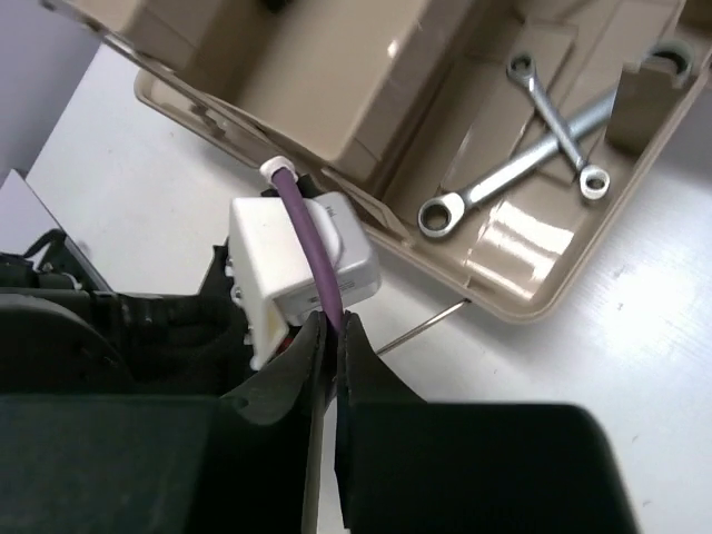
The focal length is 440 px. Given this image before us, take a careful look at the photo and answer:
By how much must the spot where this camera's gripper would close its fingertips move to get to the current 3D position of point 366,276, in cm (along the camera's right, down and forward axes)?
(1.0, -1.6, 1.8)

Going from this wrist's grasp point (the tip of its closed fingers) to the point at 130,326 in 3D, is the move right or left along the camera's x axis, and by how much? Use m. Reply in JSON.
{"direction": "left", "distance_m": 0.089}

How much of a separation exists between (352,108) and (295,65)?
0.067m

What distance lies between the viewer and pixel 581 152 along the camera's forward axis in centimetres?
33.0

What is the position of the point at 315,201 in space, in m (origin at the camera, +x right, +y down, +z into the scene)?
(-0.015, -0.027, 0.163)

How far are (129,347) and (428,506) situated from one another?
18.0cm

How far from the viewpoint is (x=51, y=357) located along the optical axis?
0.107 meters

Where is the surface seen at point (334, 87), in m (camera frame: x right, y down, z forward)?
(-0.015, -0.128, 0.299)

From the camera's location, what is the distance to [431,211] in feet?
1.227

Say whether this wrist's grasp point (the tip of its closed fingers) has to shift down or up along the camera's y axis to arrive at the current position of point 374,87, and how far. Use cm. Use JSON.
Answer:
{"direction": "up", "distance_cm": 12.1}

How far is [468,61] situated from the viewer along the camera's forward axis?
0.387 metres

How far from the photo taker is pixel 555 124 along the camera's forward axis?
34.0cm

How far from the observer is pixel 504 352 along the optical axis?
347mm

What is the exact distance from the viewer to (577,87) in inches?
13.73

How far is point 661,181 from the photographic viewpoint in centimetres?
32.0

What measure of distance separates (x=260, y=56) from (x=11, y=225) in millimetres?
593

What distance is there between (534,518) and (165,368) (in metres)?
0.183

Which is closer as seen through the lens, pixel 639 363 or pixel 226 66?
pixel 639 363

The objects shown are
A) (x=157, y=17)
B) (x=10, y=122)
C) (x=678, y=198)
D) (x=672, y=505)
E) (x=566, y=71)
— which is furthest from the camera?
(x=10, y=122)

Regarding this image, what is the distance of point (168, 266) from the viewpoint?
20.58 inches

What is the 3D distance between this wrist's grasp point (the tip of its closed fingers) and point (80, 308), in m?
0.107

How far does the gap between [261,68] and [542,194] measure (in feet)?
0.793

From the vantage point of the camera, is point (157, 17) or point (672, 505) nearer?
point (157, 17)

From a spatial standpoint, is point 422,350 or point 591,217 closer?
point 591,217

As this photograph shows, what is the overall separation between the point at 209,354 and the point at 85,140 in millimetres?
608

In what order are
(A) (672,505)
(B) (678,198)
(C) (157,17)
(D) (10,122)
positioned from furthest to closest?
1. (D) (10,122)
2. (B) (678,198)
3. (A) (672,505)
4. (C) (157,17)

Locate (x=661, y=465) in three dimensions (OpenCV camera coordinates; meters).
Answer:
(0.207, 0.130, 0.293)
